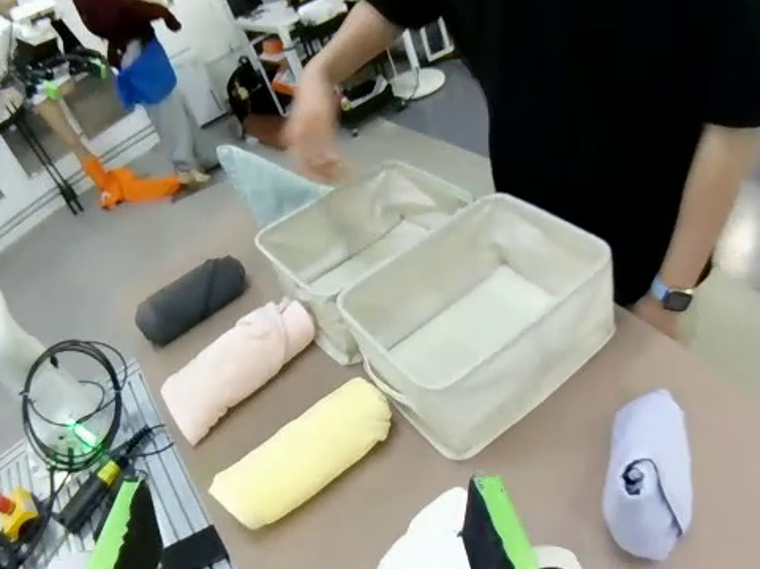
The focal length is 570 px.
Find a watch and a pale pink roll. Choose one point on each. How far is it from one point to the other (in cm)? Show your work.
Watch: at (675, 301), depth ≈ 65.6 cm
Pale pink roll: at (247, 356), depth ≈ 79.2 cm
Difference across the image ≈ 57.5 cm
Depth difference = 79.2 − 65.6 = 13.6 cm
Total distance = √(difference across the image² + depth difference²) = √(57.5² + 13.6²) = 59.1 cm
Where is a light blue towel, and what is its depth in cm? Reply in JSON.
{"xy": [648, 490], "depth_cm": 36.2}
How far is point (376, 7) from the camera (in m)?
0.79
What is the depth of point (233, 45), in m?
4.20
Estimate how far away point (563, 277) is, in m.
0.71
